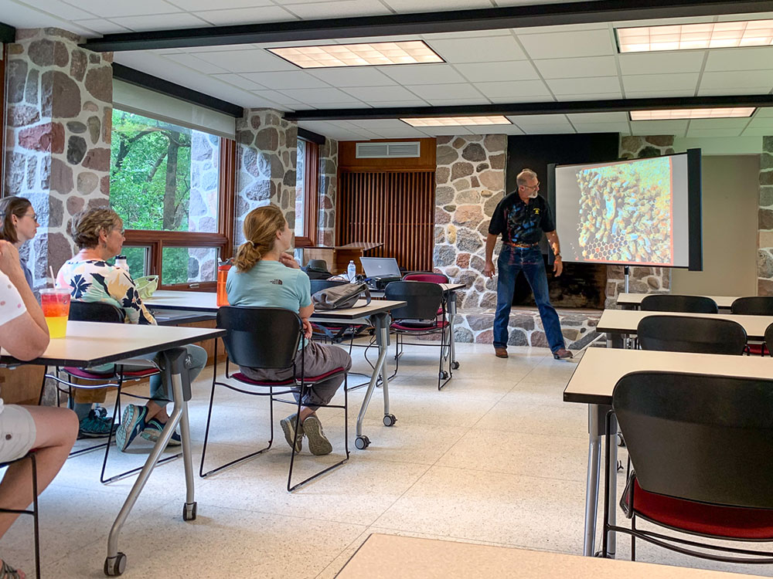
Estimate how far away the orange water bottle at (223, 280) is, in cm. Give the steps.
Edges: (225, 261), (221, 306)
True size ≈ 24.5 cm
Apparent size = √((225 − 221)² + (306 − 261)²) = 45 px
Focal length ≈ 710 px
Distance from the camera = focal length × true size / apparent size = 710 × 24.5 / 45 = 386.6 cm
